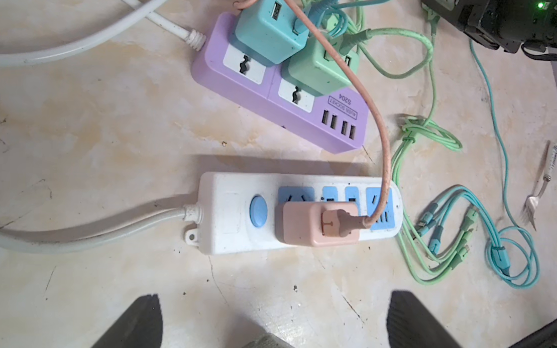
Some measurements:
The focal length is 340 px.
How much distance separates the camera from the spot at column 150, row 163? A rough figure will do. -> Depth: 24 centimeters.
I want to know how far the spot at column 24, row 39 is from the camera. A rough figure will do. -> The camera is 20 centimeters from the spot at column 24, row 39.
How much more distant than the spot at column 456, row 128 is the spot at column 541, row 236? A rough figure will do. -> Estimated 8 centimeters.
